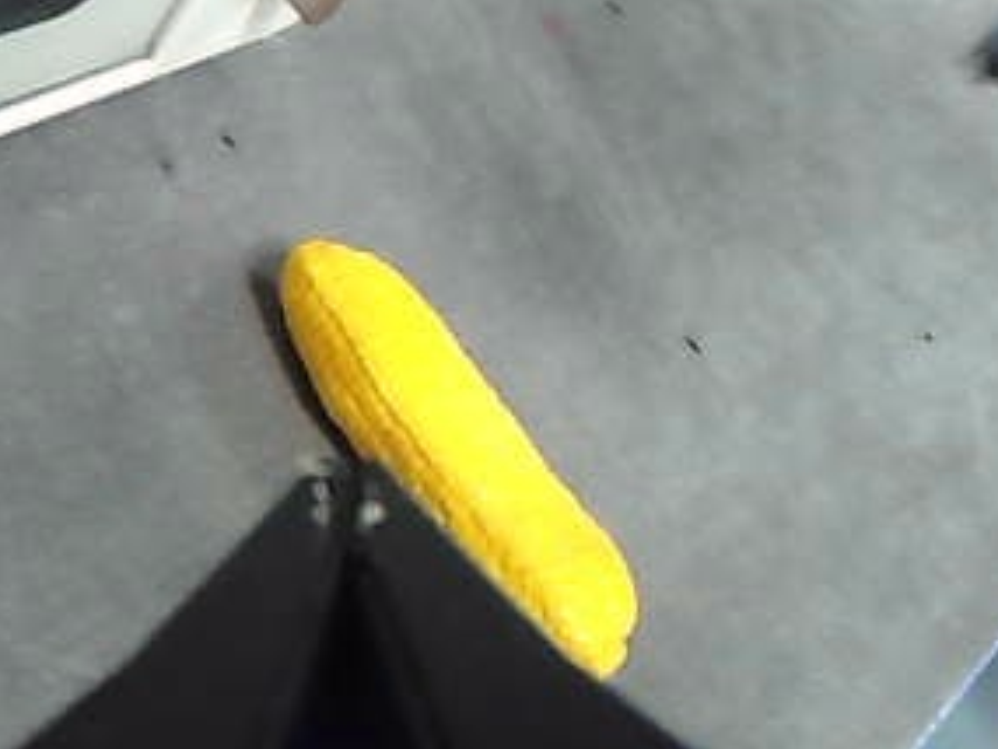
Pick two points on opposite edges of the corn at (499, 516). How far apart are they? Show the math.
Actual span ≈ 13.9 cm
Opposite edges: (292, 246), (618, 670)
Span in the image = sqrt((618 - 292)^2 + (670 - 246)^2) = 535 px
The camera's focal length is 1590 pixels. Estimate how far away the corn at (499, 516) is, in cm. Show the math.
Distance = focal length * actual span / span in the image = 1590 * 13.9 / 535 = 41.3 cm
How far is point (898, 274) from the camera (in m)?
0.592
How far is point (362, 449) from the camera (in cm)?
41.2
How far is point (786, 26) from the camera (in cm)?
65.6
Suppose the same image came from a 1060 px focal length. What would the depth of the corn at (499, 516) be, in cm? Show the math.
Distance = focal length * actual span / span in the image = 1060 * 13.9 / 535 = 27.5 cm
